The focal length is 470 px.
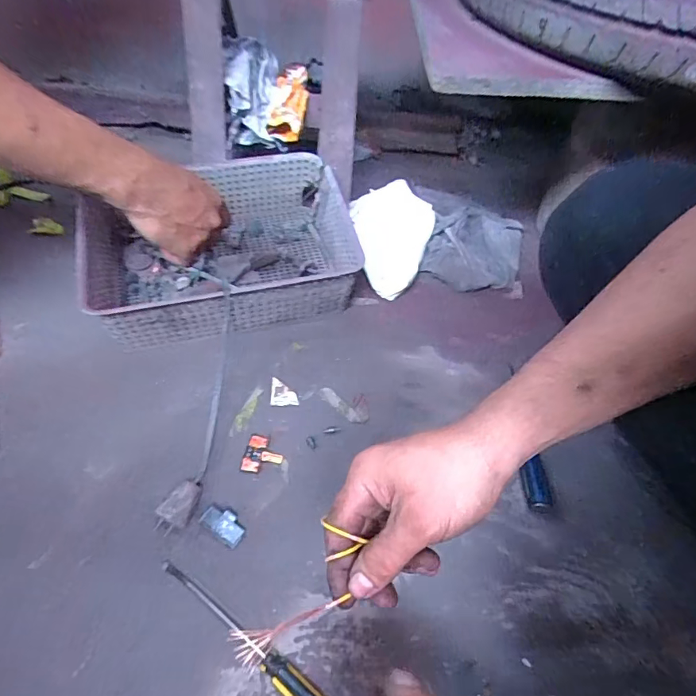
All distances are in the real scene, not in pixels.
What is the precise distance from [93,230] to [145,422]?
0.999ft

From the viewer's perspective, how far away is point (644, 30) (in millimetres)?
390

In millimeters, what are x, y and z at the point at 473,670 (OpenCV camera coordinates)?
(118, 302, 437)

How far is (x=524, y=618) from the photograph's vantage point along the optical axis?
467 millimetres

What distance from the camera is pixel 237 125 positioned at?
2.400 feet

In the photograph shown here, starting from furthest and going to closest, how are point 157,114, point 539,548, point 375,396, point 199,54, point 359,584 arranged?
point 157,114, point 199,54, point 375,396, point 539,548, point 359,584

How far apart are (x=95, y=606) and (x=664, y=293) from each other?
0.538 metres

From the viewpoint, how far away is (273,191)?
2.486ft

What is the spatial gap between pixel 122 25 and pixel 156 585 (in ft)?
3.150

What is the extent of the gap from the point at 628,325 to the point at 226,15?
0.748 meters

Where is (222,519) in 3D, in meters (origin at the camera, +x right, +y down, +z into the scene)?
(-0.132, 0.181, 0.494)

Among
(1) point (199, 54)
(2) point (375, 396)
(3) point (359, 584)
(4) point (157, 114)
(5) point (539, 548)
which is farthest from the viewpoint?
(4) point (157, 114)

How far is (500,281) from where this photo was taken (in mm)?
739

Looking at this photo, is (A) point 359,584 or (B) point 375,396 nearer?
(A) point 359,584

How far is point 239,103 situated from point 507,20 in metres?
0.392

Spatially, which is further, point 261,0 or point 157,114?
point 157,114

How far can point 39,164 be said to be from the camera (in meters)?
0.384

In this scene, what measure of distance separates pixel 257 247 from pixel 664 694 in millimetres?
715

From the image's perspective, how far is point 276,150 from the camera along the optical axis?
2.496 ft

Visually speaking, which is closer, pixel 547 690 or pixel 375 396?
pixel 547 690

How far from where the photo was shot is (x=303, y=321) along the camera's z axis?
2.161 ft

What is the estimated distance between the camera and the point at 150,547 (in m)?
0.477

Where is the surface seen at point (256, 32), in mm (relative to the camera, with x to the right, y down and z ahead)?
(-149, -512, 761)
